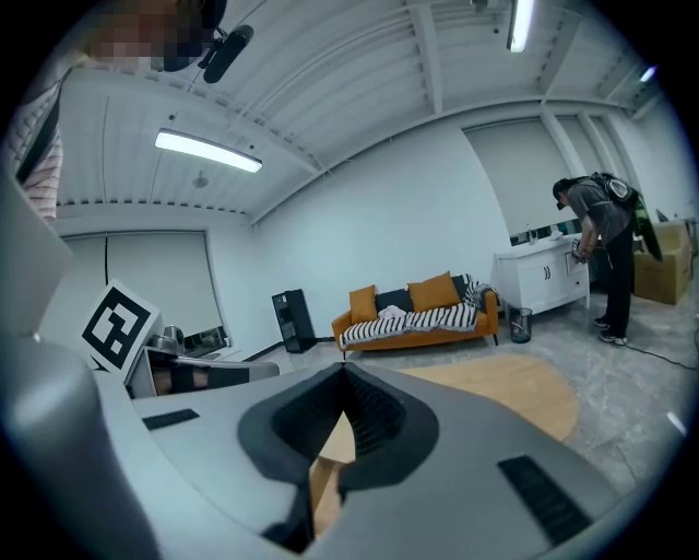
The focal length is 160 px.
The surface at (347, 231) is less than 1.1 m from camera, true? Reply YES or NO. NO
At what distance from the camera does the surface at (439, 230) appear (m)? roughly 1.825 m
